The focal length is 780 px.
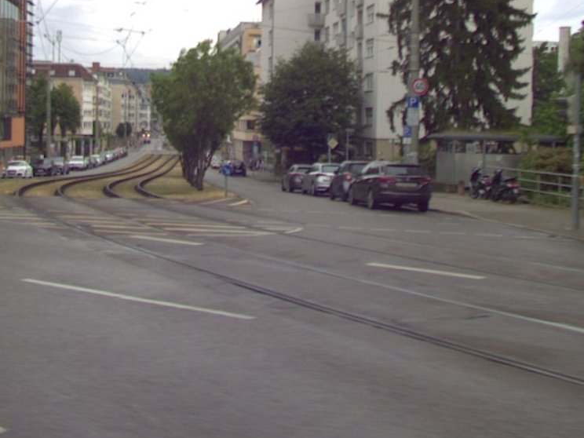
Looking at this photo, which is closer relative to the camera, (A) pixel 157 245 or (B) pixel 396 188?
(A) pixel 157 245

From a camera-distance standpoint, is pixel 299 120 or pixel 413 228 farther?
pixel 299 120

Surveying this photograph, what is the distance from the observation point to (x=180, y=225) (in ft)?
48.1

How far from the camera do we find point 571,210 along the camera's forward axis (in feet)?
71.0

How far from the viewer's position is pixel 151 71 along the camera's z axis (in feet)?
130

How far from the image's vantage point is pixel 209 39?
3523cm

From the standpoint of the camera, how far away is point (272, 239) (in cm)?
1279

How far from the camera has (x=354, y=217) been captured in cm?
1920

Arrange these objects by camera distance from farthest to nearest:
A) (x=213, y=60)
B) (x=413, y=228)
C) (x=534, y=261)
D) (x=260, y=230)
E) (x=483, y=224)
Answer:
1. (x=213, y=60)
2. (x=483, y=224)
3. (x=413, y=228)
4. (x=260, y=230)
5. (x=534, y=261)

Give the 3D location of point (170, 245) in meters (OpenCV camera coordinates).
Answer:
(-1.76, 0.36, 11.26)

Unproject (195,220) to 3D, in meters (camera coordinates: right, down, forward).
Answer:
(-1.98, 0.03, 15.95)

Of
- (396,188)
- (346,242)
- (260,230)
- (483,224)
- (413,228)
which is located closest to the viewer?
(346,242)

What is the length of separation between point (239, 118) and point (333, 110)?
86.7ft

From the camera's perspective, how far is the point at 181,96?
35995mm

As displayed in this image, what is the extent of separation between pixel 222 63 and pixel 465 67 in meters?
12.8

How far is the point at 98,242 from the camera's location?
37.7 ft

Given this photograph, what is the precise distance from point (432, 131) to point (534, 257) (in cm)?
2835

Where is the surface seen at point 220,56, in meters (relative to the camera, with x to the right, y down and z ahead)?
(-3.09, -6.91, 33.51)

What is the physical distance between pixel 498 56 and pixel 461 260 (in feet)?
105

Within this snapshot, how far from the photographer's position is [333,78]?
204ft

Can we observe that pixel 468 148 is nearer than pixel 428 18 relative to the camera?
Yes

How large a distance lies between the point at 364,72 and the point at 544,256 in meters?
55.6

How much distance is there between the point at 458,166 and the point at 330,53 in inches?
1229
